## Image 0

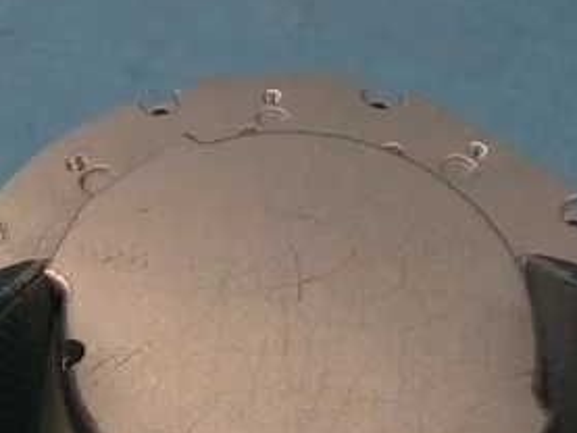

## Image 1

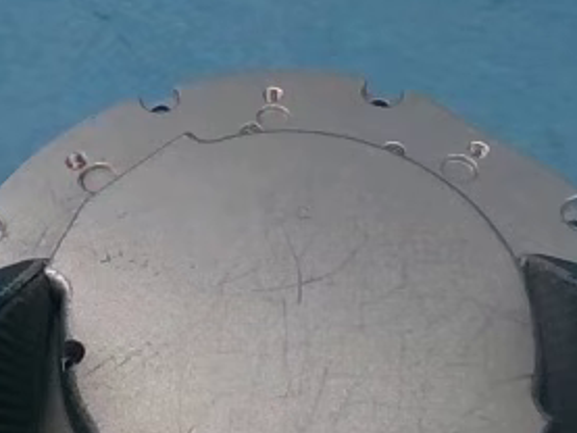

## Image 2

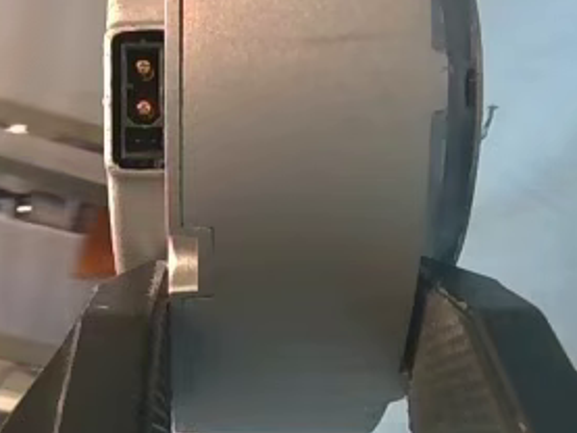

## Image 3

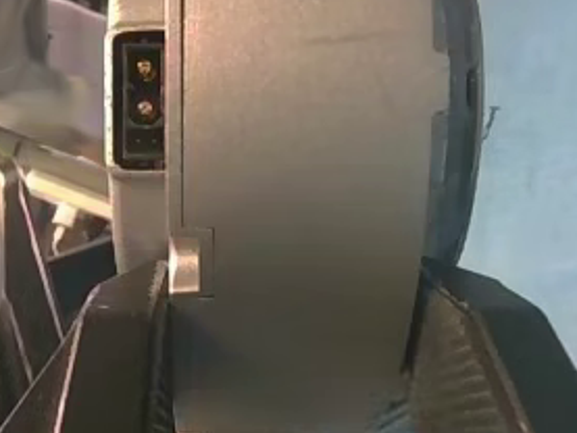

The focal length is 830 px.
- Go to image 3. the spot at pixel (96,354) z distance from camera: 7.4 centimeters
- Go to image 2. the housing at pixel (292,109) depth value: 8.3 centimeters
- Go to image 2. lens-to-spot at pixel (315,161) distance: 8.4 centimeters
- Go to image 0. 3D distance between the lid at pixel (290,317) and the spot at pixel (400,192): 2.4 centimeters
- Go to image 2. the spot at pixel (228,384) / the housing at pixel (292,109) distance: 3.3 centimeters
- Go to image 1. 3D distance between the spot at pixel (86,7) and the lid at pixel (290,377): 12.4 centimeters
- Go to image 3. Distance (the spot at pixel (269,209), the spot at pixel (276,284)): 0.8 centimeters
